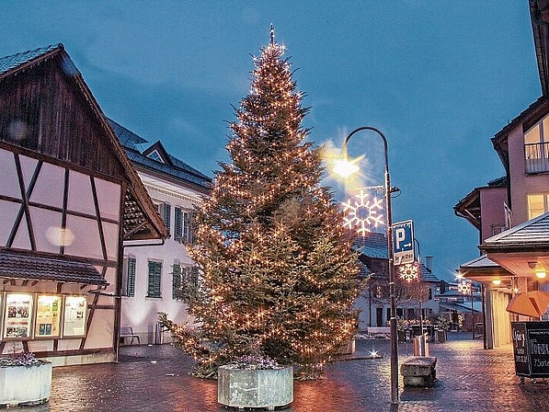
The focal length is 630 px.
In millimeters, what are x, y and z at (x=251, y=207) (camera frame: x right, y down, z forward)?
(-597, 35, 16319)

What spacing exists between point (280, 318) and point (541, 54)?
1158 centimetres

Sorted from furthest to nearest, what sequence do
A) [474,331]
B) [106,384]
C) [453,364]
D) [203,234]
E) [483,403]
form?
[474,331] > [453,364] > [203,234] > [106,384] > [483,403]

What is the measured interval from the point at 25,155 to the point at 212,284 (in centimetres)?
658

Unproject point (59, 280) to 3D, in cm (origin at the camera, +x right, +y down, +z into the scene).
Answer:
(-583, 200, 1707)

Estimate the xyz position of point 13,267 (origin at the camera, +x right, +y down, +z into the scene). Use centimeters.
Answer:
(-663, 155, 1602)

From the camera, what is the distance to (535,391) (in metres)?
13.4

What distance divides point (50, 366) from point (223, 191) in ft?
22.5

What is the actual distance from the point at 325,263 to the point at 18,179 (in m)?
8.64

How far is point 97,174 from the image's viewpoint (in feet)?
65.6

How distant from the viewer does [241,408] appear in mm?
11108

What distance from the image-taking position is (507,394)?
42.2ft

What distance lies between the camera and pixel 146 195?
21824 mm

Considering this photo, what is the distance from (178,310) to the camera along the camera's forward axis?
106ft

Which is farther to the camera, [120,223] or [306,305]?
[120,223]

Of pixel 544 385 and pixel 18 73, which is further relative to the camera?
pixel 18 73

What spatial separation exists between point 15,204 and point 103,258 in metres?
3.85

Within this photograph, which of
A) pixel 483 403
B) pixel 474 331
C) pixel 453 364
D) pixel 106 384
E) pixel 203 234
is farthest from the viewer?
pixel 474 331

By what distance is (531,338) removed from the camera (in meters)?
15.5

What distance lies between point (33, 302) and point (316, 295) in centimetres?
805

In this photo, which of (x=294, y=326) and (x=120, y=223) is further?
(x=120, y=223)

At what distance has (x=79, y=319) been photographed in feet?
62.4

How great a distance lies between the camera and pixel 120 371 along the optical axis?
17.0 metres
